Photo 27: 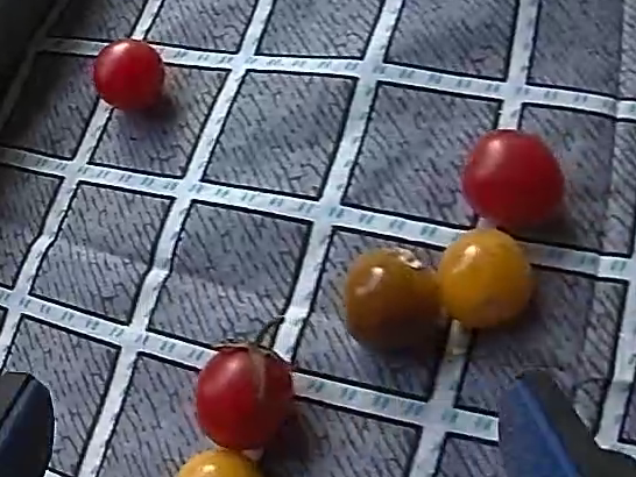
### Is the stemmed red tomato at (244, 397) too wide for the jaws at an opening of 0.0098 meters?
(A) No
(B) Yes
B

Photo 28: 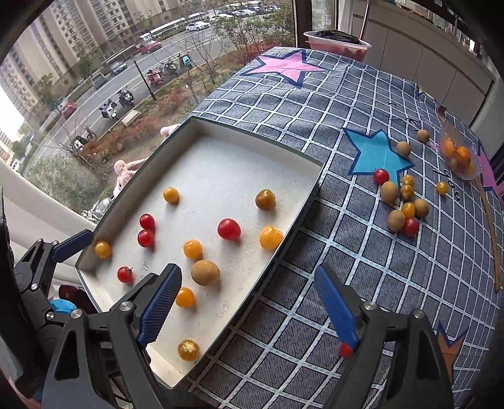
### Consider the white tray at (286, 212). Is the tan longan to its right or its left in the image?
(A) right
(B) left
B

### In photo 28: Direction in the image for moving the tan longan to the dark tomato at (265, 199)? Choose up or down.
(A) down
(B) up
B

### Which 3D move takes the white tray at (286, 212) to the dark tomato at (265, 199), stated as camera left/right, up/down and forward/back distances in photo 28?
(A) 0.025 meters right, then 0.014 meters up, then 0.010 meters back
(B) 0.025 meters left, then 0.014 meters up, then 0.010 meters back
B

